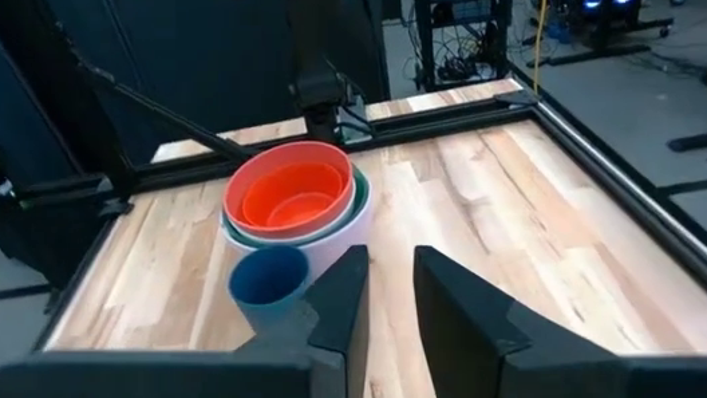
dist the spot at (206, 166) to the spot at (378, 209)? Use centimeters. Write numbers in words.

Thirty-five centimetres.

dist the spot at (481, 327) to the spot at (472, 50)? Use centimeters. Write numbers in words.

Three hundred seventeen centimetres.

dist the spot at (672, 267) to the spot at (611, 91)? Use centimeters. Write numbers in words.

Two hundred ninety-two centimetres.

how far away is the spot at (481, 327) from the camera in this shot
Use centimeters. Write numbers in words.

Seven centimetres.

